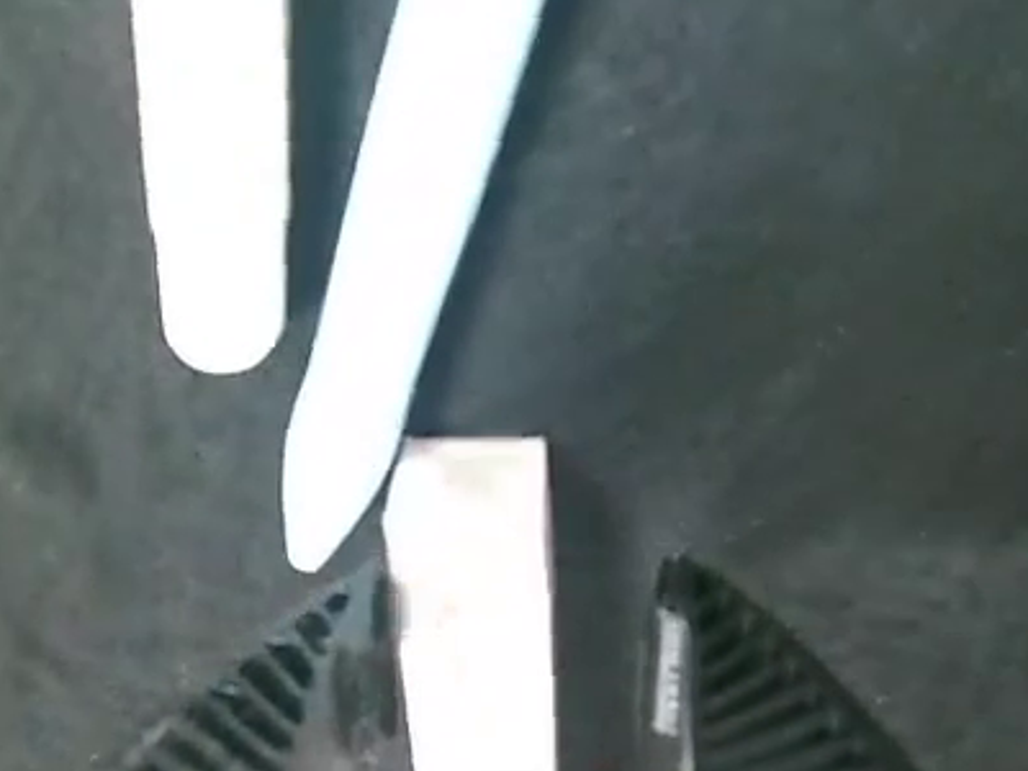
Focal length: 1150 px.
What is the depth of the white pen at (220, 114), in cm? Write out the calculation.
Real size ≈ 1.3 cm
Edge pixels: (140, 114), (289, 114)
Size in pixels = 289 - 140 = 149 px
Distance = focal length · real size / size in pixels = 1150 · 1.3 / 149 = 10.0 cm
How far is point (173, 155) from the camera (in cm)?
10.4
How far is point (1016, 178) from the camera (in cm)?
10.6
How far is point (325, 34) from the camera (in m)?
0.104
